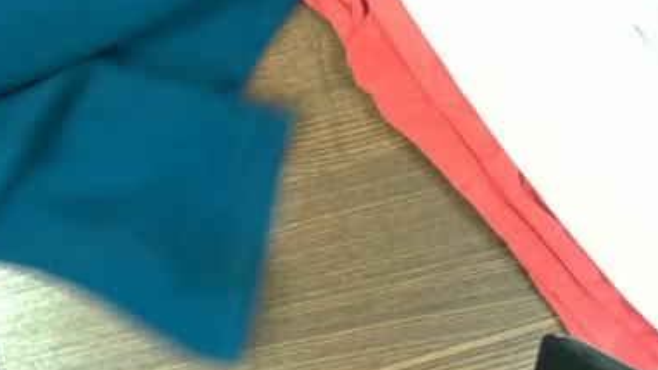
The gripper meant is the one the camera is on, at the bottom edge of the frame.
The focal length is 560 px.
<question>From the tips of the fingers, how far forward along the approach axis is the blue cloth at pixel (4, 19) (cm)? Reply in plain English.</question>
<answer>Roughly 28.1 centimeters ahead of the tips.</answer>
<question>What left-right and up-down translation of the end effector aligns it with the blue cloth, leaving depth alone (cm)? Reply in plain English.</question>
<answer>Slide 17.4 centimeters left and 0.3 centimeters up.</answer>
